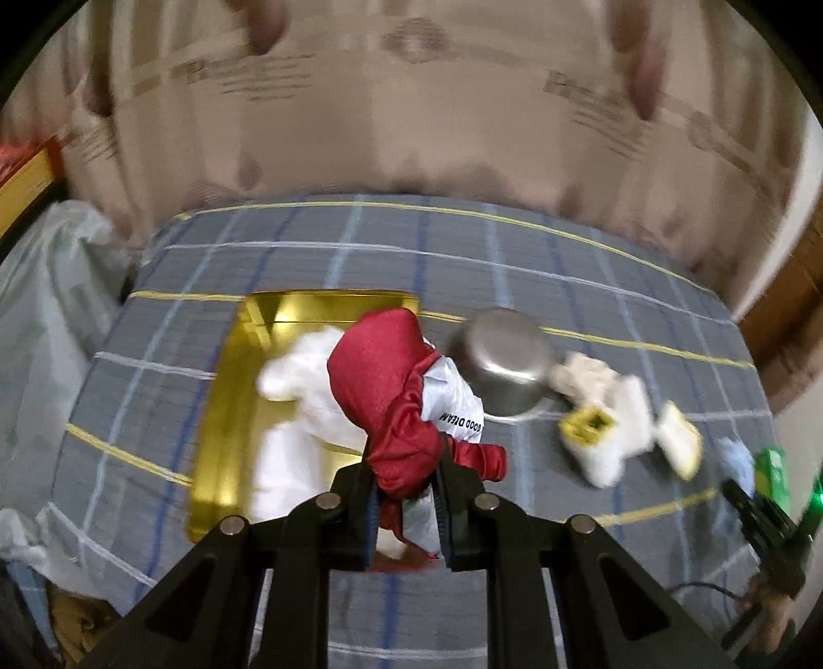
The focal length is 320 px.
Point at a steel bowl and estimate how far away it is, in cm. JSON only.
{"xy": [501, 351], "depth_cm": 27.6}
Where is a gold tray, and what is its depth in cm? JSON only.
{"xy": [270, 321], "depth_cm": 31.4}
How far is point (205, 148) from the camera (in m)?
0.39
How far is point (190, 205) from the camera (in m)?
0.47
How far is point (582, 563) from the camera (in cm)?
5.1
